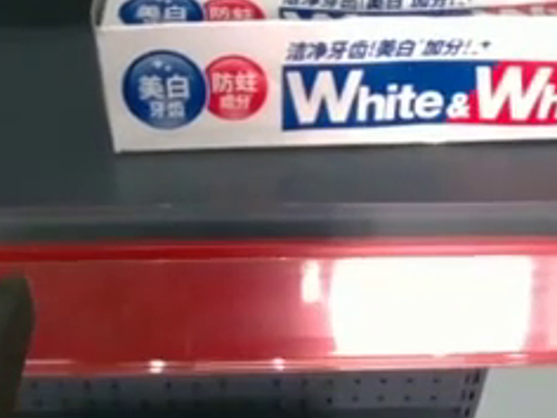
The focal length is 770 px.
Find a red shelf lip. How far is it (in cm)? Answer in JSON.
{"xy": [251, 305], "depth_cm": 23.5}
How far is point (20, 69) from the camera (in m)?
0.31
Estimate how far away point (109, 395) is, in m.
0.70
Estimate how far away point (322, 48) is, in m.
0.24
